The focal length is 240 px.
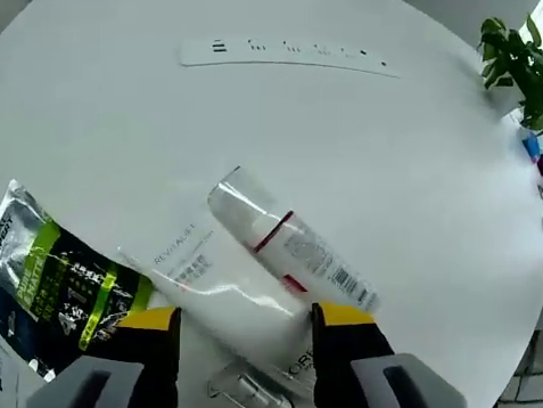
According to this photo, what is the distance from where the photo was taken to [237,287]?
0.122 metres

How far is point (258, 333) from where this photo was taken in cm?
11.5

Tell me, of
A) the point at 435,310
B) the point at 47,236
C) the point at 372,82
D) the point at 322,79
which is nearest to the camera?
the point at 47,236

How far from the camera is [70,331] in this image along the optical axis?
97 millimetres

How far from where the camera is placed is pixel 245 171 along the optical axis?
0.549 ft

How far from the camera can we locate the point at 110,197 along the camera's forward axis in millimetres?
138

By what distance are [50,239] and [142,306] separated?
3.24 inches

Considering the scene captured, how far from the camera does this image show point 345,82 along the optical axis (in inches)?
9.30

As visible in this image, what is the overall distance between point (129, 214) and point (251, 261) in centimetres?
8.6

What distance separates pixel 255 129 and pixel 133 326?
0.521ft

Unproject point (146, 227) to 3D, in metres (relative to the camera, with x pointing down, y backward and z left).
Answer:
(0.016, -0.139, 0.080)

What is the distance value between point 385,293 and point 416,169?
0.435 ft

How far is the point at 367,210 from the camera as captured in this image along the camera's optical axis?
18.4 centimetres

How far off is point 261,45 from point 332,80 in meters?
0.089

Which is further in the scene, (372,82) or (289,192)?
(372,82)

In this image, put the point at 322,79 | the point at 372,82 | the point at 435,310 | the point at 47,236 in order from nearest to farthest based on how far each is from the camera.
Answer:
the point at 47,236 → the point at 435,310 → the point at 322,79 → the point at 372,82

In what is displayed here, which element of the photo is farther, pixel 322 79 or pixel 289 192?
pixel 322 79

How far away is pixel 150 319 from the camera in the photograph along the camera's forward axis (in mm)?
85

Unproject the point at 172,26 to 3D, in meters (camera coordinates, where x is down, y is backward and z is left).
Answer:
(-0.212, -0.213, 0.113)

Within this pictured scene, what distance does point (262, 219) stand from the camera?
134 millimetres

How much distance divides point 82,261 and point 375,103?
0.306 meters

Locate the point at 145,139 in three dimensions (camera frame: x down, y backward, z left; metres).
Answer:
(-0.048, -0.159, 0.094)

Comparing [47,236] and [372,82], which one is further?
[372,82]
